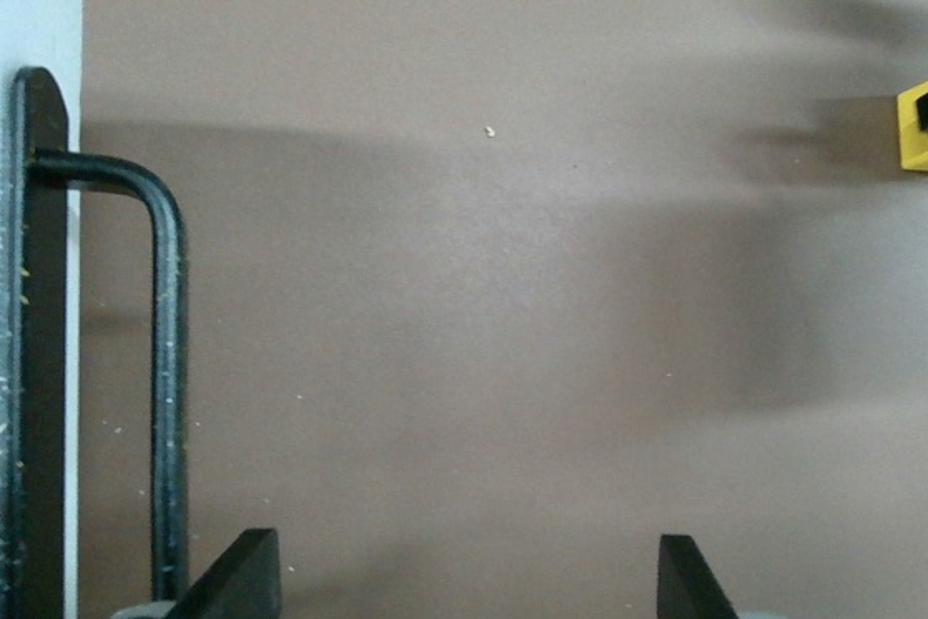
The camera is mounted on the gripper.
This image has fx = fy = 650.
Lining up with the handle at column 170, row 371 — what's the left/right and up/down move for the gripper?
(A) 0.074m to the right, then 0.052m down (B) 0.074m to the right, then 0.052m up (C) 0.074m to the left, then 0.052m down (D) 0.074m to the left, then 0.052m up
D
